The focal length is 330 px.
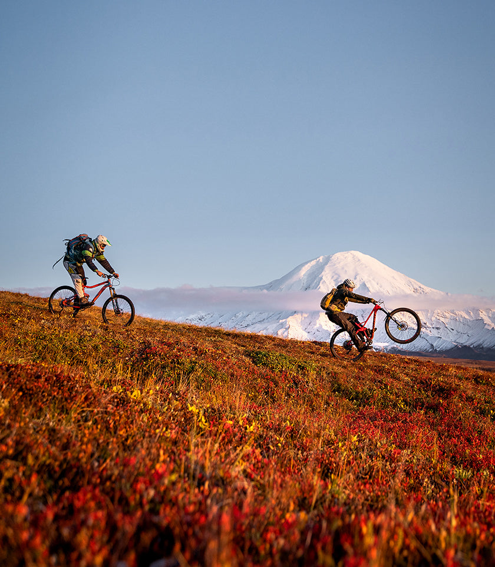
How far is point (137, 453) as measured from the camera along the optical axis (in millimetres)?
3010

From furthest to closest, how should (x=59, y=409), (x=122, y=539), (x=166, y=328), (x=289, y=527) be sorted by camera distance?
(x=166, y=328)
(x=59, y=409)
(x=289, y=527)
(x=122, y=539)

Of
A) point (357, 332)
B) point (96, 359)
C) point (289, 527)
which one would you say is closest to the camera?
point (289, 527)

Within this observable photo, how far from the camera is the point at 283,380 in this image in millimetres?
11328

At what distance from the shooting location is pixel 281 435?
5168 mm

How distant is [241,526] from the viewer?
218 centimetres

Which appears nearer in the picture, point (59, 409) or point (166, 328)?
point (59, 409)

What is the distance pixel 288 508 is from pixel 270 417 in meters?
3.58

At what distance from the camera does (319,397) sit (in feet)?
35.0

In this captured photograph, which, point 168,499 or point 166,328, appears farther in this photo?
point 166,328

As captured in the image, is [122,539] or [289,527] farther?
[289,527]

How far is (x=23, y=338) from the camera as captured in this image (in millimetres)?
9695

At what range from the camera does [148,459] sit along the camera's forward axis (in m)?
2.89

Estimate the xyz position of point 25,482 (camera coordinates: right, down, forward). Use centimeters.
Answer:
(-153, 137, 231)

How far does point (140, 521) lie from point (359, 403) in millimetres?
9957

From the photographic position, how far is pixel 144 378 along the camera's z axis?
9242 mm

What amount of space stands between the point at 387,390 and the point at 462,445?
15.4 feet

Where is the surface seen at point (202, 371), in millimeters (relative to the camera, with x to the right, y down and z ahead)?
(-1384, 2714, 10281)

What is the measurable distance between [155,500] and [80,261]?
15070mm

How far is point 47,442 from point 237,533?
1.82 meters

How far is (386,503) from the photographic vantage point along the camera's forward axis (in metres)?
3.04

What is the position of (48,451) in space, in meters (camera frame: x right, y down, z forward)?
(-1.66, 1.40, 2.79)

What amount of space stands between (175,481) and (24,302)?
2174cm
